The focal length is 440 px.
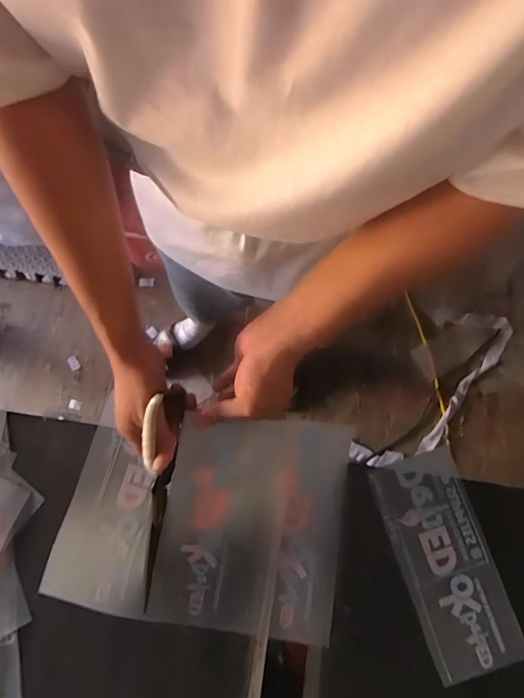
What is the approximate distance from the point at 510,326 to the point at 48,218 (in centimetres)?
133.2

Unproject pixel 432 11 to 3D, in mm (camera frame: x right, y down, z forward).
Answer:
(69, -136, 178)

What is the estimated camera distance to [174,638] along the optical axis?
1.540 feet

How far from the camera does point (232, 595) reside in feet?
1.600

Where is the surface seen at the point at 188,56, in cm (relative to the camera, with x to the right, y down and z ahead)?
(-4.1, -16.3, 24.5)

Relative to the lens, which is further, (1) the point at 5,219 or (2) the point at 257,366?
(1) the point at 5,219

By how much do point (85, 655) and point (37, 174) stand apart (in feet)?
1.585

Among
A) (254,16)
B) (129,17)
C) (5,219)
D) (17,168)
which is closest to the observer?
(254,16)

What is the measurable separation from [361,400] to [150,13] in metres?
1.188

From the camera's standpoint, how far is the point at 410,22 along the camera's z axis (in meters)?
0.184

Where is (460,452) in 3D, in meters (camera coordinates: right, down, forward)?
(0.555, 0.290, 1.233)

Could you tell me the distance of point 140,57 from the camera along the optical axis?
247 mm

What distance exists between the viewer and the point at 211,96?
272 millimetres

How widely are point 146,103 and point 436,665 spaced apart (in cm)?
59.2

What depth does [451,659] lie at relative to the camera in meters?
0.474

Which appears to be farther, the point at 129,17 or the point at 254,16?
the point at 129,17

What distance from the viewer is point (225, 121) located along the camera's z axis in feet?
0.933

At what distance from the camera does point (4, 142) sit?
329 millimetres

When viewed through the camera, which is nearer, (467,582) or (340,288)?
(340,288)

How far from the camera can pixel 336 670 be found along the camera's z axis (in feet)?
1.538

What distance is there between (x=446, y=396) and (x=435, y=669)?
3.028ft

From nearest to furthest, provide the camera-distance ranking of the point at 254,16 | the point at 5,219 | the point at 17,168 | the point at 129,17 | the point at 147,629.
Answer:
1. the point at 254,16
2. the point at 129,17
3. the point at 17,168
4. the point at 147,629
5. the point at 5,219

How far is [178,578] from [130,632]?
77 millimetres
